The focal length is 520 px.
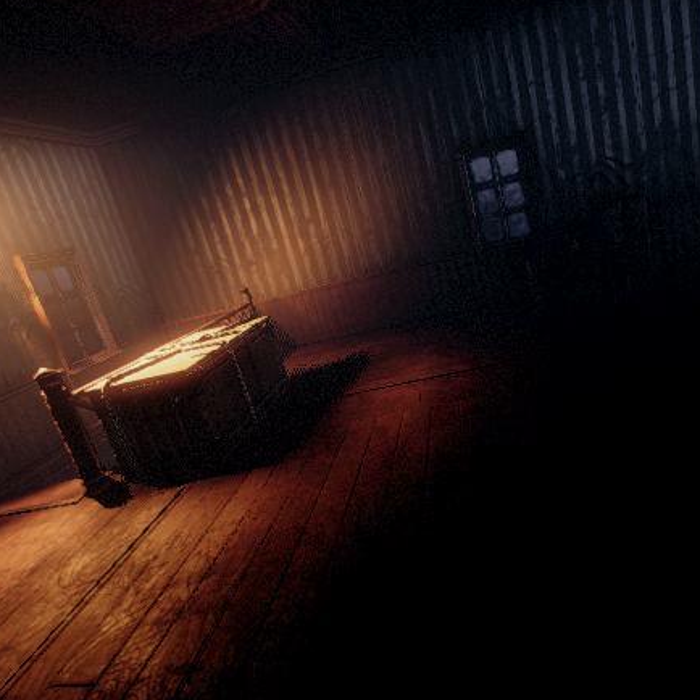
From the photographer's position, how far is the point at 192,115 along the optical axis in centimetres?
799

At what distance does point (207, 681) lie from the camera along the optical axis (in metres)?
2.19

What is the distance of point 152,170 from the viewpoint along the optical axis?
842 centimetres

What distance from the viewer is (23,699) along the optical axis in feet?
7.92

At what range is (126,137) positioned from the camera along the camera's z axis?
828cm

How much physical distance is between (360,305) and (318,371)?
6.61 feet

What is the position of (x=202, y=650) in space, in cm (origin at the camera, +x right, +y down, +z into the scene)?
(-67, 139, 237)

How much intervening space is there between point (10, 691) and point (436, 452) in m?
2.64

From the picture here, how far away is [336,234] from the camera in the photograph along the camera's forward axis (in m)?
8.15

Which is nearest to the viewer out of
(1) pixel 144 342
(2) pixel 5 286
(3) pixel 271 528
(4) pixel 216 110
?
(3) pixel 271 528

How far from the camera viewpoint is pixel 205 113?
8.03 m

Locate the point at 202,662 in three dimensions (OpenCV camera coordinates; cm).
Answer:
(-65, 140, 231)

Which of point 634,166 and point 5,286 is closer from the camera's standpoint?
point 5,286

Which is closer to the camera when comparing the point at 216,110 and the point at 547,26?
the point at 547,26

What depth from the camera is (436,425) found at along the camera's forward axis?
4073 mm

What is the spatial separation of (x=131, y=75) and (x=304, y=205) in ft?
8.99

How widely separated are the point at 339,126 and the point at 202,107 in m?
2.07

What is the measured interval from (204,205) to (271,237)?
1.18 meters

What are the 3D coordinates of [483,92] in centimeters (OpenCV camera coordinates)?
(188, -358, 723)

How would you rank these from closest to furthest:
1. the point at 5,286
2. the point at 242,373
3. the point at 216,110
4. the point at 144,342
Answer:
1. the point at 242,373
2. the point at 5,286
3. the point at 216,110
4. the point at 144,342

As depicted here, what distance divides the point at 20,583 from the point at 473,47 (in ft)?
25.4

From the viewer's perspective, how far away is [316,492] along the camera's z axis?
3539 mm

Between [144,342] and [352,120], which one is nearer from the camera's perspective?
[352,120]
